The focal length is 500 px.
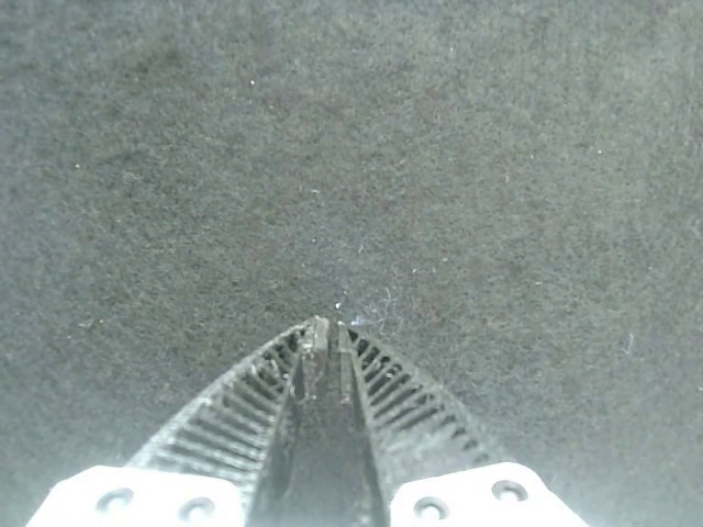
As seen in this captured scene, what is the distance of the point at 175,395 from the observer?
0.137m

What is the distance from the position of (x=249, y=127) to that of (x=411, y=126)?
0.049 m

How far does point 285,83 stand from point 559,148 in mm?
87

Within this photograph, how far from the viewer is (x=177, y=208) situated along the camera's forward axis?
0.144 m

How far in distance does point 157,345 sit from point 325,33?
0.355 ft

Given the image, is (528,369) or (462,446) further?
(528,369)

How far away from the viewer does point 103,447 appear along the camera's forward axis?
0.135 metres

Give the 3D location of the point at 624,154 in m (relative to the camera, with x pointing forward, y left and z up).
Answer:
(0.151, -0.083, 0.030)

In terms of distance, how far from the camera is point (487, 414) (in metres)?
0.136

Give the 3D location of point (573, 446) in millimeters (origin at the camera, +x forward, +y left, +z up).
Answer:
(134, -60, -51)

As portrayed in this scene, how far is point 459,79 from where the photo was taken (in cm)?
15.1

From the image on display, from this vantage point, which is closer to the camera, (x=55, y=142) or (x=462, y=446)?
(x=462, y=446)

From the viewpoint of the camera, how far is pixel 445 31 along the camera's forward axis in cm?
15.8

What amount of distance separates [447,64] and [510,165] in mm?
37

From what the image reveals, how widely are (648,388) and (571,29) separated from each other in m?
0.110

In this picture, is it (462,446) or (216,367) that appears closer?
(462,446)

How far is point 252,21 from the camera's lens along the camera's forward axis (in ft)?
0.527

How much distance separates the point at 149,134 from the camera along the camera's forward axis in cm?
15.2

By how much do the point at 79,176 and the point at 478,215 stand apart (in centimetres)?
11.8

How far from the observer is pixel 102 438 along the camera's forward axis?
13.6 centimetres

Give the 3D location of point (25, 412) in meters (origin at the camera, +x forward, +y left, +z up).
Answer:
(0.141, 0.091, -0.044)
